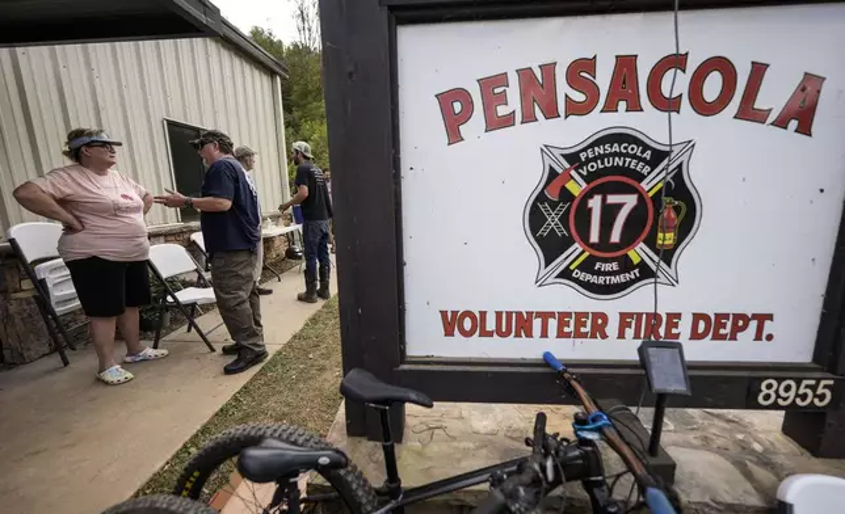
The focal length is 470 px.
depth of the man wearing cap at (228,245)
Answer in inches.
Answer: 129.8
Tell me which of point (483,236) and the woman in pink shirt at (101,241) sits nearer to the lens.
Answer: point (483,236)
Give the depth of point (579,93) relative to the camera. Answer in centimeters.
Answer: 175.5
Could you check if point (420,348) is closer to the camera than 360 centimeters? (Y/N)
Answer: Y
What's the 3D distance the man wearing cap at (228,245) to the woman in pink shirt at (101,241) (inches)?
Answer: 31.1
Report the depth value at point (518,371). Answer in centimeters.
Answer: 189.0
